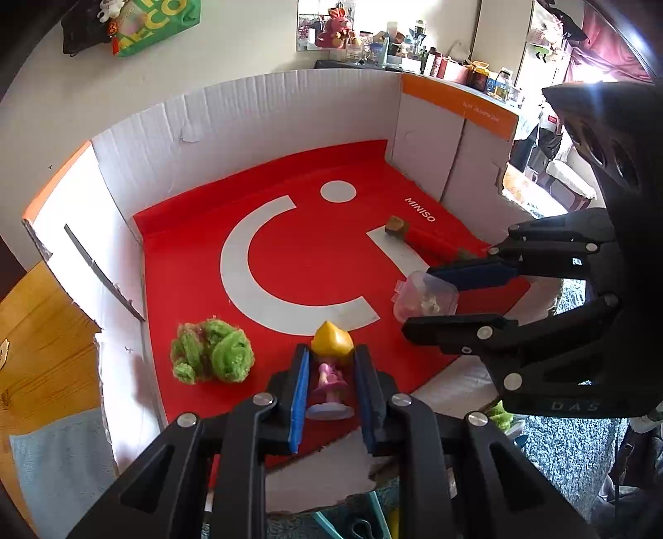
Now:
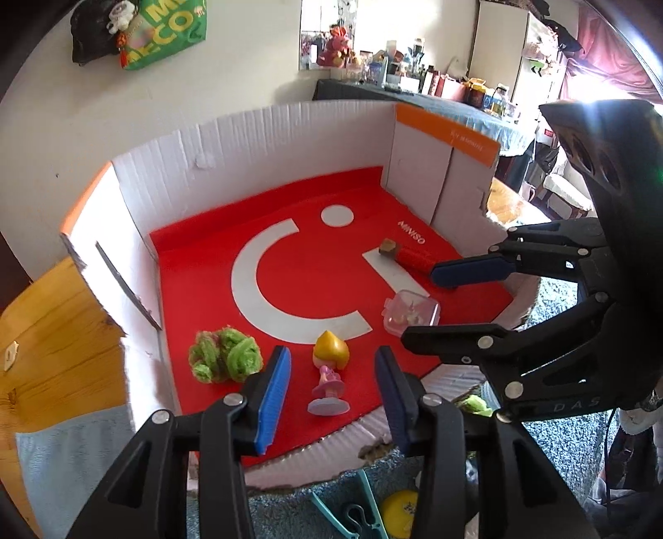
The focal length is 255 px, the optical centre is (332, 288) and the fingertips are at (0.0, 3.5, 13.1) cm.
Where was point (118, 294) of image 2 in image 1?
[94, 284]
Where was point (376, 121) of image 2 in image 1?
[380, 91]
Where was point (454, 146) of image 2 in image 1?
[467, 117]
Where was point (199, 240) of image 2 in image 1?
[187, 221]
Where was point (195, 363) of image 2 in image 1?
[176, 361]
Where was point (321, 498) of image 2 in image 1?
[324, 512]
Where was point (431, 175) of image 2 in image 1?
[441, 149]
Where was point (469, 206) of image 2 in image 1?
[483, 182]
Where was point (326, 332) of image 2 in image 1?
[326, 323]
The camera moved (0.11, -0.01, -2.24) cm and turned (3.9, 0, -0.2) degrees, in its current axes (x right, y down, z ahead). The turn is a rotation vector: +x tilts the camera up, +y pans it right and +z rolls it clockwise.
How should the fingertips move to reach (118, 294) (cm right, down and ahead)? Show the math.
Match in image 1: (94, 284)
Lens distortion: too large to triangulate
Estimated depth ≈ 11.1 cm
Right of the camera ≈ -12.6 cm
Down from the camera ≈ 0.4 cm
Offset = (right, down, depth) - fingertips = (-12.6, 0.4, 11.1) - (0.0, 3.5, 13.1) = (-12.6, -3.1, -2.0) cm
Would the fingertips close on that exact spot? no
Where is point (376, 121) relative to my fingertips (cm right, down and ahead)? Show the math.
Match in image 1: (380, 91)
Lens distortion: too large to triangulate
Estimated depth ≈ 21.8 cm
Right of the camera ≈ 4.5 cm
Down from the camera ≈ -17.1 cm
Offset = (right, down, depth) - fingertips = (4.5, -17.1, 21.8) - (0.0, 3.5, 13.1) = (4.5, -20.6, 8.7) cm
Would the fingertips close on that exact spot? no
